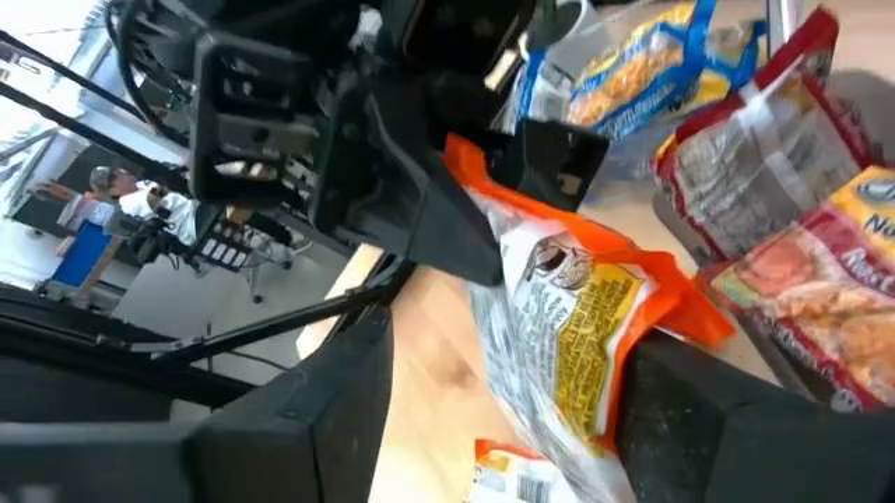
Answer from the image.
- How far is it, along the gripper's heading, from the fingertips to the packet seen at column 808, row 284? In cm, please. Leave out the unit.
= 12.9
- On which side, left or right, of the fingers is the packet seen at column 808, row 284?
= right
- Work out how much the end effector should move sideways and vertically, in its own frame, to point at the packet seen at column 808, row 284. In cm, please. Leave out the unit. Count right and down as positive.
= 18.6, 4.9
